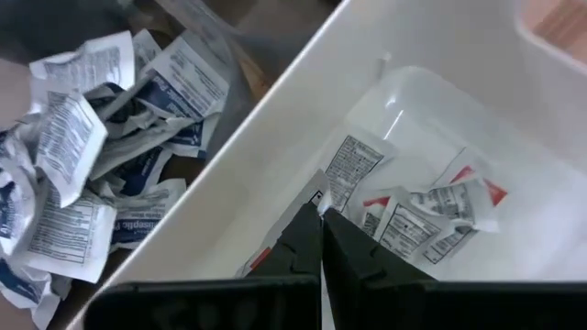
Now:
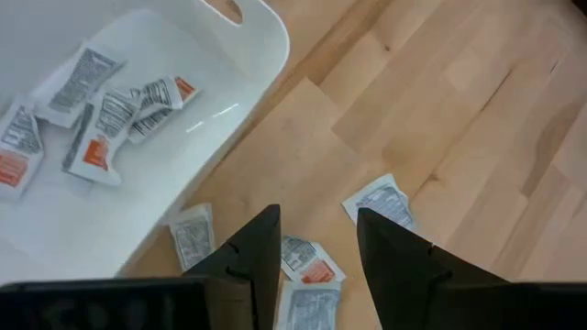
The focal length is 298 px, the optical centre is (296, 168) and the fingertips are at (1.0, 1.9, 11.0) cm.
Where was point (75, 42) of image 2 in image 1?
[329, 123]
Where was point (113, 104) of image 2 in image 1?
[407, 223]
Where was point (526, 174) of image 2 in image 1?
out of view
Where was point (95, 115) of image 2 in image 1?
[378, 233]
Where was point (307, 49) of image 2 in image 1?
out of view
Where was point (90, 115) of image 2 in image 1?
[375, 229]
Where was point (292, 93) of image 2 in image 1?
out of view
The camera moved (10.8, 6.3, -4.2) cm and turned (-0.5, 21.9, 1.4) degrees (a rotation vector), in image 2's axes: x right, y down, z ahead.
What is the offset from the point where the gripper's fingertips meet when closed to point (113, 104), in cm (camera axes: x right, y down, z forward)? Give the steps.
Match in image 1: (407, 223)
Lens distortion: small
Corrected for the turn = (407, 223) rotated by (0.5, -21.9, -1.4) degrees = (289, 216)
Disparity in x = 289 - 113 = 176 px
Pixels from centre = 289 - 296 = -7 px
Depth = (focal length * move right - pixels from centre * move ahead) / disparity = (298 * 10.8 - (-7) * (-4.2)) / 176 = (3218.4 - 29.4) / 176 = 3189 / 176 = 18.1 cm
Right of the camera = (x - centre x) * depth / focal length = (113 - 296) * 18.1 / 298 = -11.1 cm
Down from the camera = (y - centre y) * depth / focal length = (104 - 168) * 18.1 / 298 = -3.9 cm
From the fingertips = (right, down, depth) - fingertips = (-11.1, -3.9, 18.1) - (1.0, 1.9, 11.0) = (-12.1, -5.8, 7.1) cm
Is that point where the fingertips would close? no
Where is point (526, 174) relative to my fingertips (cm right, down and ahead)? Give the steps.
Match in image 1: out of view, so can't triangulate
Estimated depth ≈ 26.9 cm
Right of the camera ≈ 21.1 cm
Down from the camera ≈ 0.6 cm
From the fingertips = (right, down, depth) - fingertips = (21.1, 0.6, 26.9) - (1.0, 1.9, 11.0) = (20.1, -1.3, 15.9) cm
Is that point where the fingertips would close? no
